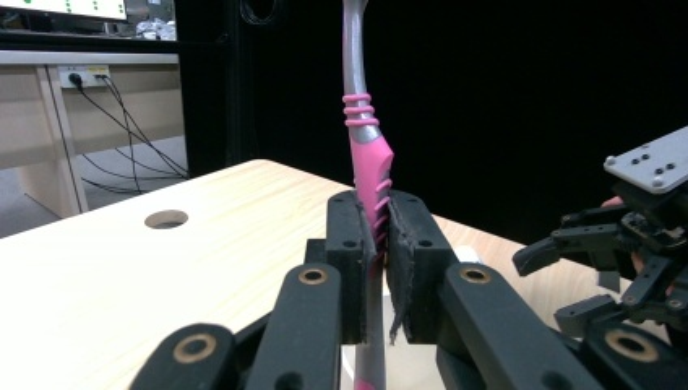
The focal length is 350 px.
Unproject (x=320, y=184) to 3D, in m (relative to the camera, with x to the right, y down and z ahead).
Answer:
(-0.039, -0.018, 0.581)

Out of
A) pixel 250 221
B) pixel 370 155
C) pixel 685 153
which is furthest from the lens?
pixel 250 221

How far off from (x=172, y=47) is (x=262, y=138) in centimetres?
41.5

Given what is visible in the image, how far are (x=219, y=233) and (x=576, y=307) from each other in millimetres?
359

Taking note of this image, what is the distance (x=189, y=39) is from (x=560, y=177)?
124.6cm

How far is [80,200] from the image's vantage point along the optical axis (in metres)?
1.47

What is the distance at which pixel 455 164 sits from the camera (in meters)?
0.89

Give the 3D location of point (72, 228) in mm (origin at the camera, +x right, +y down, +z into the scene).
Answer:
(-309, 37, 397)

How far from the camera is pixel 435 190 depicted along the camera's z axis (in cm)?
93.1

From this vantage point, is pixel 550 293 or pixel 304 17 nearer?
pixel 550 293

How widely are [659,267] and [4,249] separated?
1.866ft

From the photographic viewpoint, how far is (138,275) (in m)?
0.34

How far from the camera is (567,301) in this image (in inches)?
14.19

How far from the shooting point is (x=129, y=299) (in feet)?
1.00

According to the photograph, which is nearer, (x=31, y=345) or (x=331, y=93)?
(x=31, y=345)

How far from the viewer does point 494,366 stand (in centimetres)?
5.0

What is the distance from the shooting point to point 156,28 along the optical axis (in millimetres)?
1814

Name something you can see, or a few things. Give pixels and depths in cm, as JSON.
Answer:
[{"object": "toothbrush", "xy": [369, 163], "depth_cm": 9.7}]
